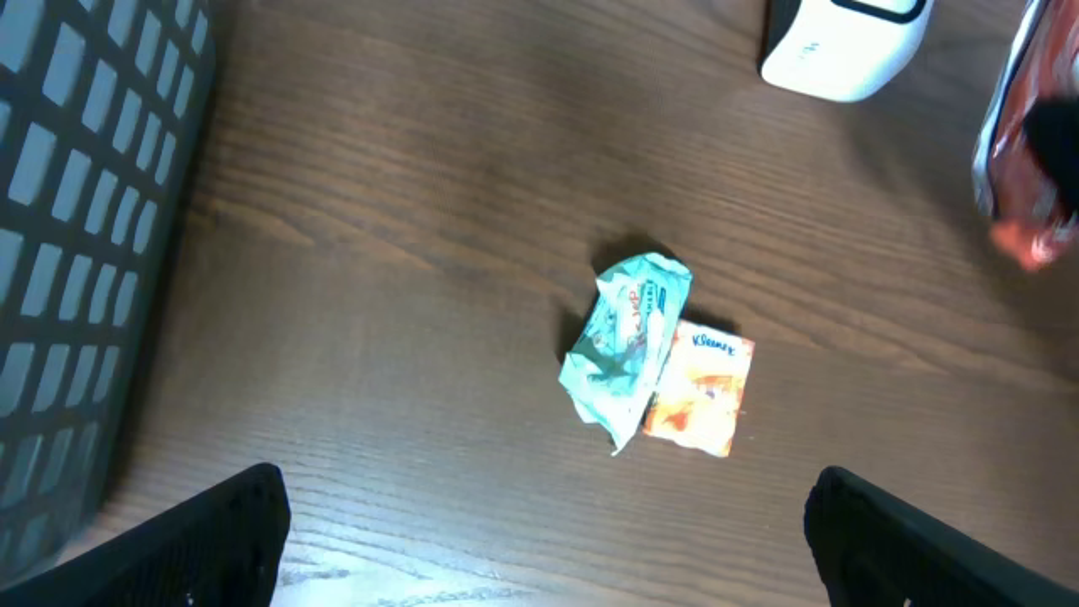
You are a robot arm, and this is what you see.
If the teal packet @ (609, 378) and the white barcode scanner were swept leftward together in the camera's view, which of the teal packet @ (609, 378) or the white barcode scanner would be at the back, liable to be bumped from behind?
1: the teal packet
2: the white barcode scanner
2

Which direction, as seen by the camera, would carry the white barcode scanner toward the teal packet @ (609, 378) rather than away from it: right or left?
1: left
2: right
1

